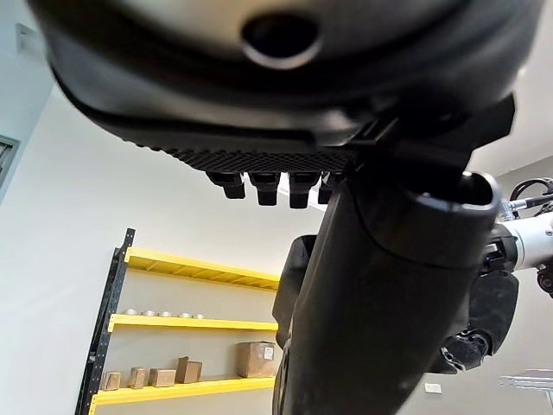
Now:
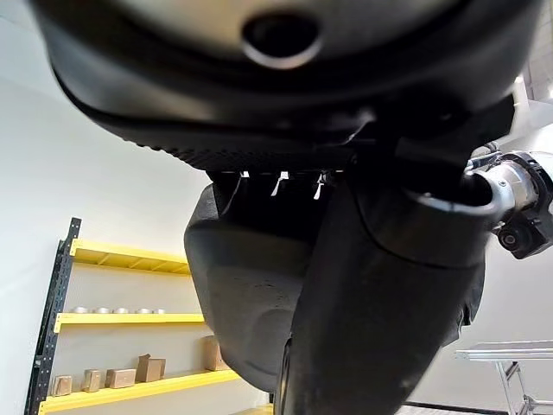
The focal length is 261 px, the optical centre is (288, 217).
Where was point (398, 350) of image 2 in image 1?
on the gripper
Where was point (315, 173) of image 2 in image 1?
on the gripper
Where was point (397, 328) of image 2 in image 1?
on the gripper
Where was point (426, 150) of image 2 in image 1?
on the gripper
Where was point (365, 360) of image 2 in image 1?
on the gripper
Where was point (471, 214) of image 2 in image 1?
on the gripper
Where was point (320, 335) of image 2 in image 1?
on the gripper
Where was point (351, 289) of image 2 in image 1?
on the gripper
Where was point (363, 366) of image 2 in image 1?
on the gripper
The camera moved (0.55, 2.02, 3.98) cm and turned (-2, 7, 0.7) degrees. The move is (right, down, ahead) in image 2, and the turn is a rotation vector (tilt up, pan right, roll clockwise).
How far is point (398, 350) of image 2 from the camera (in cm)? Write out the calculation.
Match in image 1: it moves with the camera, so can't triangulate
Depth ≈ 7.9 cm
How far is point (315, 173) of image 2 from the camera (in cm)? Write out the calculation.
Match in image 1: it moves with the camera, so can't triangulate
Depth ≈ 8.4 cm
